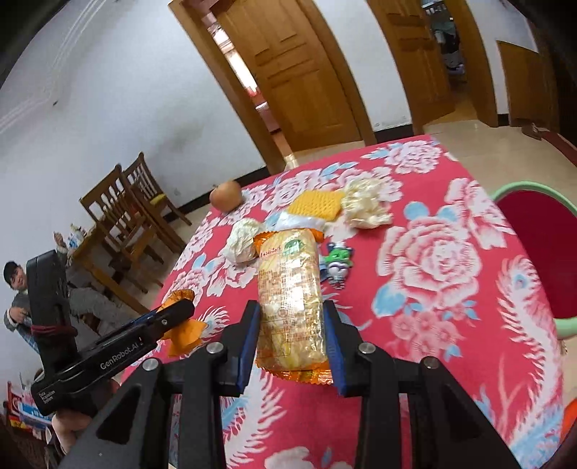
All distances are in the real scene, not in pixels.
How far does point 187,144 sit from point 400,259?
2155mm

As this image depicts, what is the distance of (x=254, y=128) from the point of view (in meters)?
1.639

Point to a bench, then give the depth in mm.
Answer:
[451,260], 175 mm

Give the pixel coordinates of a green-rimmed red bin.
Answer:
[541, 249]

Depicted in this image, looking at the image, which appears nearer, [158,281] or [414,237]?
[414,237]

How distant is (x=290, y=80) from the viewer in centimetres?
155.9

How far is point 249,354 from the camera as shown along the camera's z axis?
0.264 feet

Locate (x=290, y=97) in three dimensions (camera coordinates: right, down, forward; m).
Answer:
(0.003, -1.428, 1.708)

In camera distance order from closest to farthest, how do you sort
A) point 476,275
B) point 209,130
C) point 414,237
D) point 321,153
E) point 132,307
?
point 476,275, point 414,237, point 132,307, point 209,130, point 321,153

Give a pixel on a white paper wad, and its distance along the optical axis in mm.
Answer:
(240, 240), 288 mm

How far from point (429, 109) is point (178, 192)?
9.098ft

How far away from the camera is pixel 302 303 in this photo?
11.5cm

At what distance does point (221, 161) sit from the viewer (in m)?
1.890

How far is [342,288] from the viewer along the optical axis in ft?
0.702

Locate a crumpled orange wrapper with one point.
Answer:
(186, 330)

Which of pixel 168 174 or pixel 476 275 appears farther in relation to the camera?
pixel 168 174

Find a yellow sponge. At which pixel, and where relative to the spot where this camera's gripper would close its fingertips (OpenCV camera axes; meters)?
[319, 206], offset (0.041, -0.100, 0.178)

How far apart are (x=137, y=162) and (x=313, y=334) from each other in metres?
2.247

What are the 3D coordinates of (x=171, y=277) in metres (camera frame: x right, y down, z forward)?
(-0.230, 0.053, 0.385)

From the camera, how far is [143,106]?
56.50 inches

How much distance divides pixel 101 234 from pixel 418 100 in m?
2.664

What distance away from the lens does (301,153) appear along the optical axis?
2.092 meters

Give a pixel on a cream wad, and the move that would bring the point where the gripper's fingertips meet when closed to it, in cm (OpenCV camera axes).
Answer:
(364,209), offset (8.1, -8.1, 10.0)
